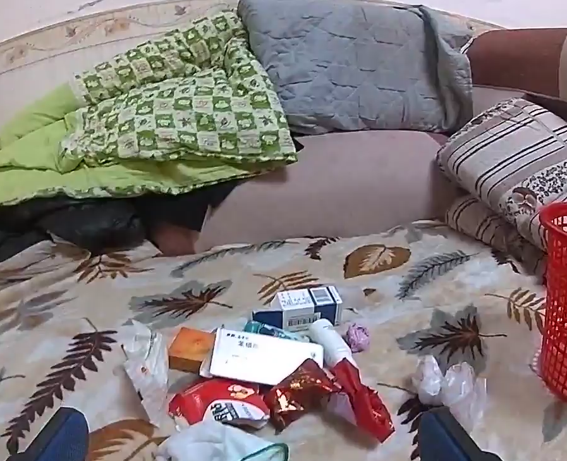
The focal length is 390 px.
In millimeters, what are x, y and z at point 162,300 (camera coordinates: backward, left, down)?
(-543, 177, 99)

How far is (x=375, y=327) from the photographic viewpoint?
1.540 ft

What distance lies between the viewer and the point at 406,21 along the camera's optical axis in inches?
35.15

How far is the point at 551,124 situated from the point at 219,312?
2.610ft

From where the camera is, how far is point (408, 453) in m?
0.271

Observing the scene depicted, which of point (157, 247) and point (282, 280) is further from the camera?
point (157, 247)

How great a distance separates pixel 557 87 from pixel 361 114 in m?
0.505

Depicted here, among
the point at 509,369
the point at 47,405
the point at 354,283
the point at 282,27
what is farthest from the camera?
the point at 282,27

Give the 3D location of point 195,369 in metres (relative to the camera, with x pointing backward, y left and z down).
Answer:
(-0.382, 0.093, 0.144)

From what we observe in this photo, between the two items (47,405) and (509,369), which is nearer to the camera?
(47,405)

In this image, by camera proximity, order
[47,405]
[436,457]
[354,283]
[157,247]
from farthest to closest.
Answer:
[157,247] → [354,283] → [47,405] → [436,457]

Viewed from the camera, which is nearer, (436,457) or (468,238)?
(436,457)

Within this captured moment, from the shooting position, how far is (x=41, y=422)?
291 mm

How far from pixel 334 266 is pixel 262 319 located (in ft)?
0.732

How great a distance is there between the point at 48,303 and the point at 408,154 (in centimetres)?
79.2

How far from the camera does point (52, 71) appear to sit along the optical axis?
2.761 ft

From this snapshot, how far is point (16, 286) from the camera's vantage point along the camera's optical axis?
1.795 ft

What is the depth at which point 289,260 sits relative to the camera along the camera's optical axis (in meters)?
0.661

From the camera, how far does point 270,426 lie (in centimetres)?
31.2

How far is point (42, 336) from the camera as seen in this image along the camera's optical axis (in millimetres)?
423

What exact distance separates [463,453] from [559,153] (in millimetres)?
803

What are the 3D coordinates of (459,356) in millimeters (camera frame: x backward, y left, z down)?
(-402, -208, 137)

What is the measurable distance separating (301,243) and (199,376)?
0.404m
